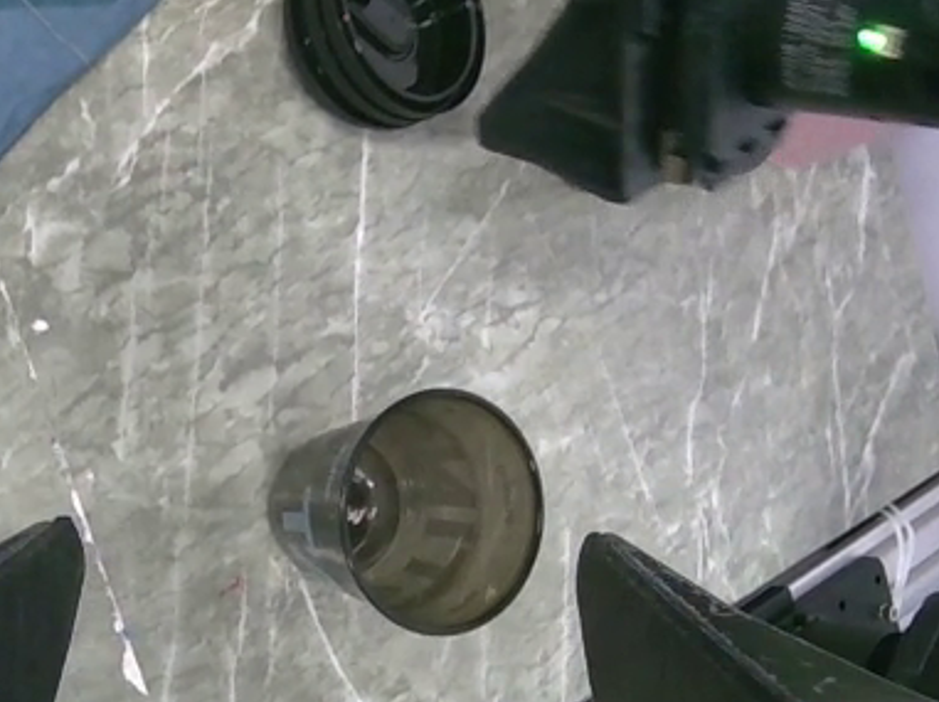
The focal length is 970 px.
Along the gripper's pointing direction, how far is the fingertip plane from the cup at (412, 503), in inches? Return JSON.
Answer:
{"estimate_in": 6.5}
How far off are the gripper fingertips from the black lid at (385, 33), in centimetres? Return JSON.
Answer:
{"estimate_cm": 33.7}
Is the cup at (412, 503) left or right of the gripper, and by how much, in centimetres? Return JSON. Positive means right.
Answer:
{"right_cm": 2.5}
